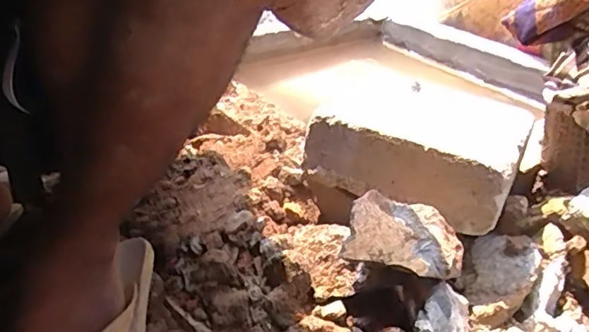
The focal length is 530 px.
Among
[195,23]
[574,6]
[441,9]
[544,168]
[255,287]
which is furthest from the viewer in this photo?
[441,9]

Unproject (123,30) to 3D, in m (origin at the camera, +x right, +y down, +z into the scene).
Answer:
(-0.085, -0.068, 0.266)

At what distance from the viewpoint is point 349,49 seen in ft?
4.16

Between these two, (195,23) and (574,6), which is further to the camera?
(574,6)

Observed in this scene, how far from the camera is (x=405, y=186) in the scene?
0.51 metres

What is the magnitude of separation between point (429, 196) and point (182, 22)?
314 mm

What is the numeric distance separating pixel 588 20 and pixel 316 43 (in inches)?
30.23

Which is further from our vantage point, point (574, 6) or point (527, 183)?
point (527, 183)

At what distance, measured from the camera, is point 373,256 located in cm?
44.8

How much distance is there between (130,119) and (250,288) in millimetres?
257

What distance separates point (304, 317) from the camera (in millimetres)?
483

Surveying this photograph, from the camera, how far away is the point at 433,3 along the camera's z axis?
4.559 ft

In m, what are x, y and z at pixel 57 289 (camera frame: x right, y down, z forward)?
(-0.201, 0.105, 0.452)

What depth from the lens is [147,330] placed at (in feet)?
1.62

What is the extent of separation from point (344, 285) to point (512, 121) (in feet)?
2.54

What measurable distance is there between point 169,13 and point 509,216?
17.02 inches

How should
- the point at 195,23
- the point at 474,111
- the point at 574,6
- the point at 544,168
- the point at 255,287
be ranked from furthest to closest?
the point at 474,111
the point at 544,168
the point at 574,6
the point at 255,287
the point at 195,23

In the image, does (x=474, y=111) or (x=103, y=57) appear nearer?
(x=103, y=57)

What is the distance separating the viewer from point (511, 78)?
1118 mm

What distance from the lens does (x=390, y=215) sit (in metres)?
0.46

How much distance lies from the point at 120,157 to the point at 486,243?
15.14 inches

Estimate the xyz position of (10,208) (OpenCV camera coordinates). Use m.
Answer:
(-0.341, 0.051, 0.639)

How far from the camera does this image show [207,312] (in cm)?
50.4
